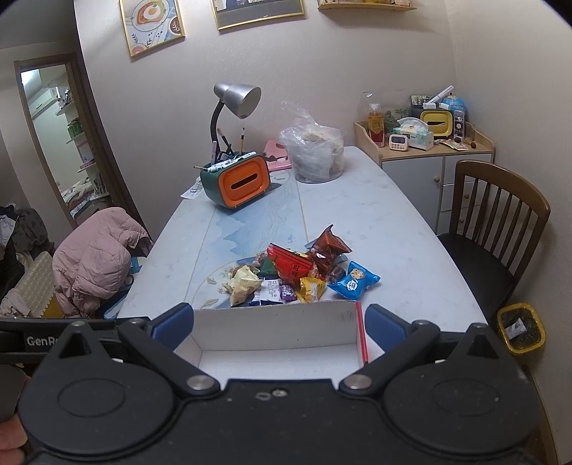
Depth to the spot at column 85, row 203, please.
About 2857 millimetres
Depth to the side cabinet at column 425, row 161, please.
About 918 millimetres
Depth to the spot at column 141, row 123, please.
About 1117 millimetres
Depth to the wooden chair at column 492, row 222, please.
About 828 millimetres
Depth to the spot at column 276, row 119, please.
About 1148 millimetres
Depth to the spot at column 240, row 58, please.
About 970 millimetres
